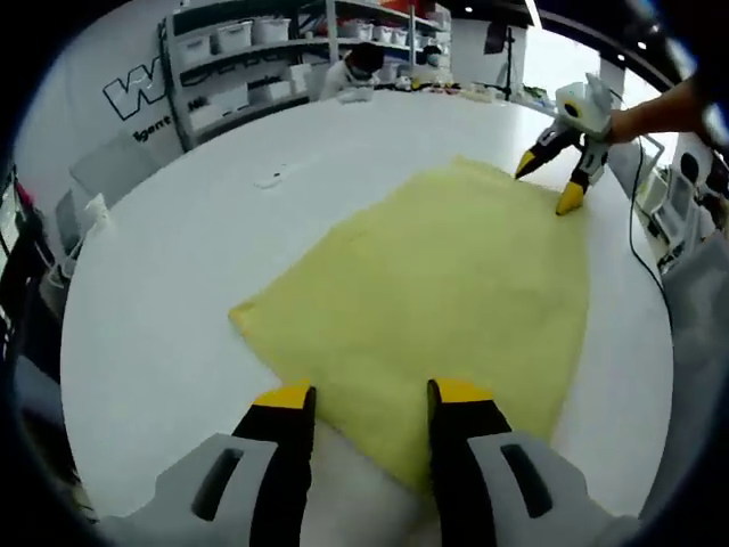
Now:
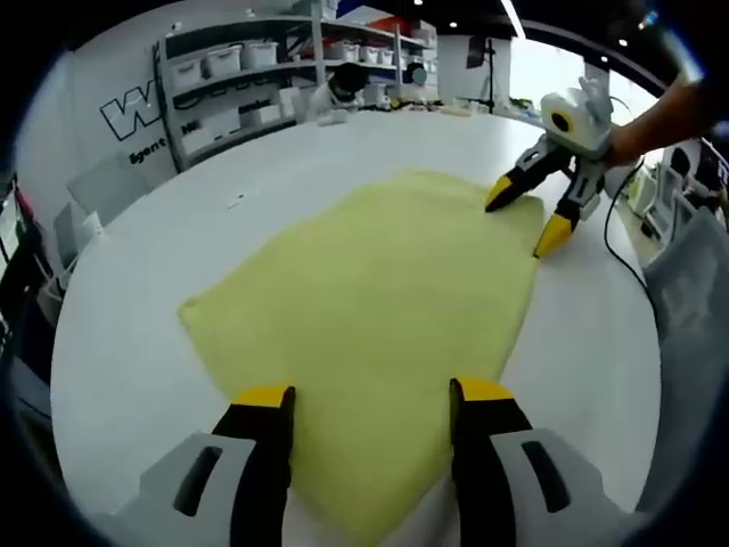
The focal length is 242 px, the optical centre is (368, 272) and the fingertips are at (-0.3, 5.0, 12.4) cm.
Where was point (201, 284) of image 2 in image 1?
[252, 284]
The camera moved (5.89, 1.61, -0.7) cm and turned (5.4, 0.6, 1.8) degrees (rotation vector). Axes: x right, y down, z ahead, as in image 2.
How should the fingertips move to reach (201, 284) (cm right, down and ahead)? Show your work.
Match in image 1: (252, 284)
Lens distortion: too large to triangulate
Depth by eye ≈ 19.3 cm
Right of the camera ≈ -16.2 cm
Down from the camera ≈ 1.1 cm
Offset = (right, down, depth) - fingertips = (-16.2, 1.1, 19.3) - (-0.3, 5.0, 12.4) = (-15.9, -3.9, 6.9) cm
Between the fingers? no
